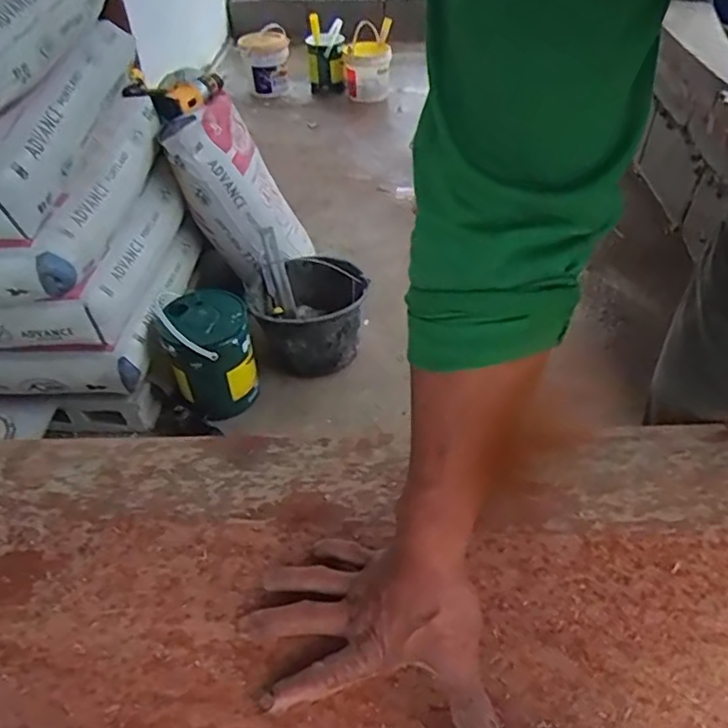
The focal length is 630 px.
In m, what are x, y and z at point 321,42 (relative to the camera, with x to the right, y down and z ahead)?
(-0.172, -1.293, 2.525)

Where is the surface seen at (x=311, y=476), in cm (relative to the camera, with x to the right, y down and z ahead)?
(-4.5, 9.7, 54.4)

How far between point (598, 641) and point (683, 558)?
96 mm

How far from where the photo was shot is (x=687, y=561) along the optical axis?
0.457 meters

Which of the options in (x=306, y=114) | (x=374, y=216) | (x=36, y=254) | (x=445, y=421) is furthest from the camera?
(x=306, y=114)

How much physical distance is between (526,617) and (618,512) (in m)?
0.119

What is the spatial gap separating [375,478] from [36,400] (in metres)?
0.931

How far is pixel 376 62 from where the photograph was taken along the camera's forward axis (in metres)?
2.468

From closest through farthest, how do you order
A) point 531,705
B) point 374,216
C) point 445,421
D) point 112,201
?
point 445,421 < point 531,705 < point 112,201 < point 374,216

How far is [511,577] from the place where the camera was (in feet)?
1.505

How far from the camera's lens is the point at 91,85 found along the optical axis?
1057 millimetres

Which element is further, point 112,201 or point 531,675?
point 112,201

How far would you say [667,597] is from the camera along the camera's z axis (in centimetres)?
43.8

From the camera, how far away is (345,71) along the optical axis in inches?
99.62

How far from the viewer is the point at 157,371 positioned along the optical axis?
127.2 cm

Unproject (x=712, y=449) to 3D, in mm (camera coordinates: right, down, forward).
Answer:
(291, 72, 528)

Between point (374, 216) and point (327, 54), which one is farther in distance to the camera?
point (327, 54)

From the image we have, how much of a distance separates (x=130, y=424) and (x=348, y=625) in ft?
3.266

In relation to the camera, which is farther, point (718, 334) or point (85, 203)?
point (85, 203)

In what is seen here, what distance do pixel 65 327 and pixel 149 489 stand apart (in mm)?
667

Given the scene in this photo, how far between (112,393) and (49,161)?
47.4cm

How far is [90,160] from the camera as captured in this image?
1048mm

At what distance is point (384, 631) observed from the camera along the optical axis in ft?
1.300
